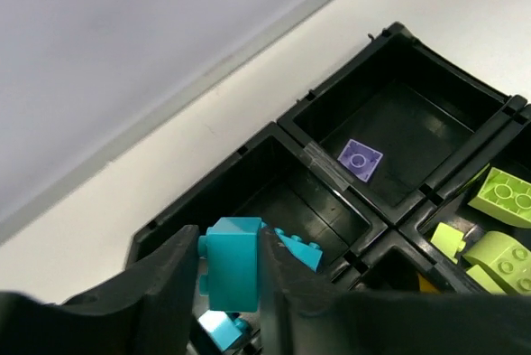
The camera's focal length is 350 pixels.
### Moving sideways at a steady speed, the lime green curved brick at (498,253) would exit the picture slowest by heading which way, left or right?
left

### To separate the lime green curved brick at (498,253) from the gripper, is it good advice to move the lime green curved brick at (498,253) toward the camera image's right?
yes

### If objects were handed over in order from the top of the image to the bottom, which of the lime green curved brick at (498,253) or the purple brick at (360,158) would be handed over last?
the lime green curved brick

